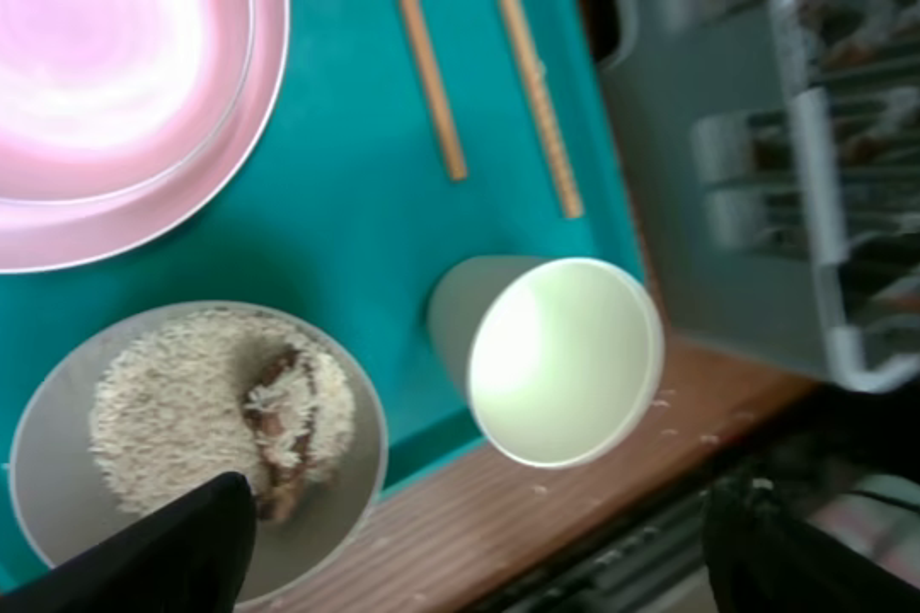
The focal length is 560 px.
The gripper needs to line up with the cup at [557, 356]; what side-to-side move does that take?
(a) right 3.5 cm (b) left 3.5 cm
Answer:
(a)
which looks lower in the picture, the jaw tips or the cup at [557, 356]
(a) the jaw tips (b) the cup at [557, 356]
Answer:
(a)
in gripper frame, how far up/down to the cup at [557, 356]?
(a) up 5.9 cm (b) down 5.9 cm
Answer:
(b)
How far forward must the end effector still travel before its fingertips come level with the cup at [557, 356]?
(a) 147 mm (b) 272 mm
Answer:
(a)
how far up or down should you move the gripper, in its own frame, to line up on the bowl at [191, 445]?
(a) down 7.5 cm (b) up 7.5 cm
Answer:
(a)
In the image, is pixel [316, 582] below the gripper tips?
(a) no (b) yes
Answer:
(b)
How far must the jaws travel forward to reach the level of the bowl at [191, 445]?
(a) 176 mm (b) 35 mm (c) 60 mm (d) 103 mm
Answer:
(d)
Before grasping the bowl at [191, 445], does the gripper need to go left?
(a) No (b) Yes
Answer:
(b)
